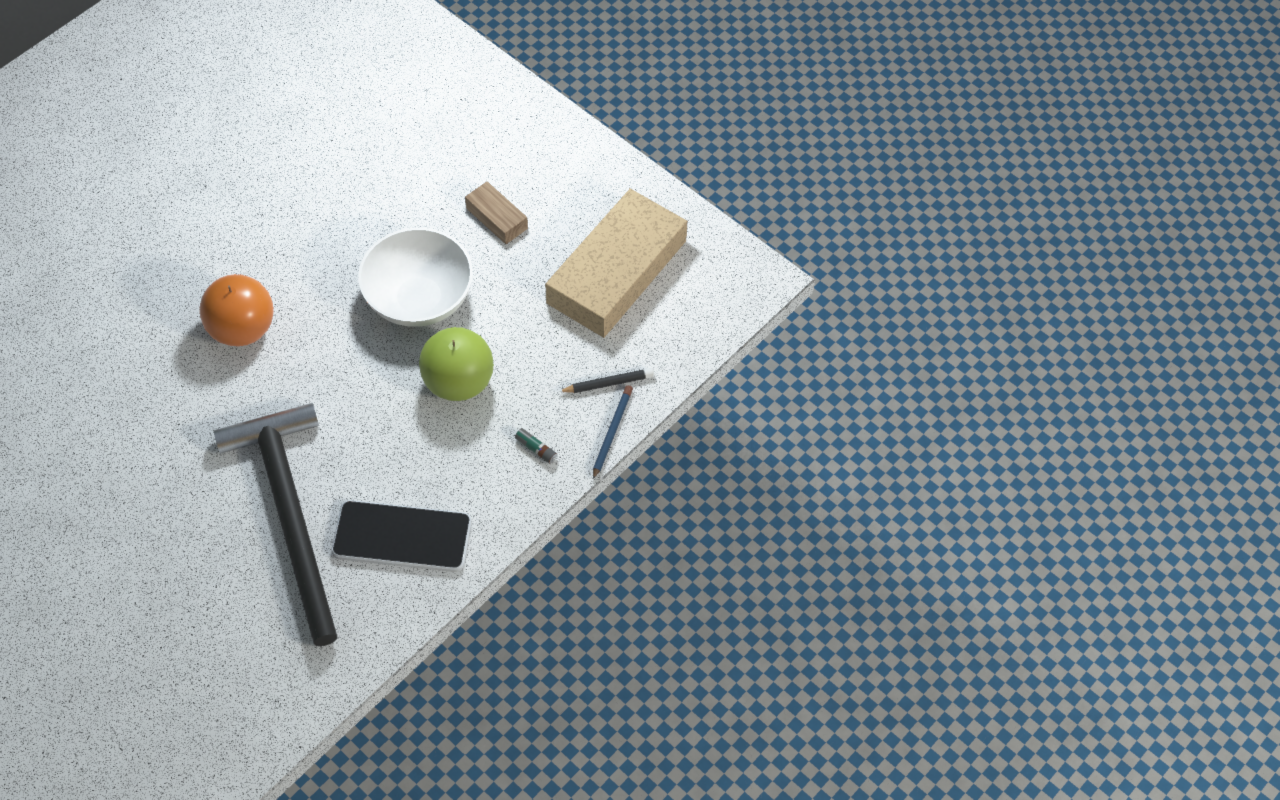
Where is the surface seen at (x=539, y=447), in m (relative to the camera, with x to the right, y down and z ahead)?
(-0.109, 0.052, 1.922)

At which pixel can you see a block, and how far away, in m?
(496, 212), 2.071 m

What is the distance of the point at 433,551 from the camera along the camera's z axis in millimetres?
1862

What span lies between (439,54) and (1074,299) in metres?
1.17

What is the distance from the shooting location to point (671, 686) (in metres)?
2.50

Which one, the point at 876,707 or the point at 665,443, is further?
the point at 665,443

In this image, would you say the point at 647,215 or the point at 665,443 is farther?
the point at 665,443

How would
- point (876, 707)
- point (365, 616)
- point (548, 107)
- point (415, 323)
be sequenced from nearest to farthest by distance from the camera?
point (365, 616) → point (415, 323) → point (548, 107) → point (876, 707)

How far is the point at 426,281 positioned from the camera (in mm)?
2043

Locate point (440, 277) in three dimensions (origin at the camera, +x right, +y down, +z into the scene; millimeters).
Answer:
(-231, -142, 2045)

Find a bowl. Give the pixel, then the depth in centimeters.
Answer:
(415,276), 204.6 centimeters

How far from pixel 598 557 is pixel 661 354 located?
66.8cm

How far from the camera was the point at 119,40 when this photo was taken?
2.23 meters

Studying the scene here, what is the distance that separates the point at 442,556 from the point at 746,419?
0.95 meters

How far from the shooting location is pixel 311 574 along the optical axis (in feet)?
6.00

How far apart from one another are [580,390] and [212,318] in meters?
0.41

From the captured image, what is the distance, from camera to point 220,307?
1.94 metres

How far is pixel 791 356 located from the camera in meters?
2.79

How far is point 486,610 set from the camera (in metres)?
2.56
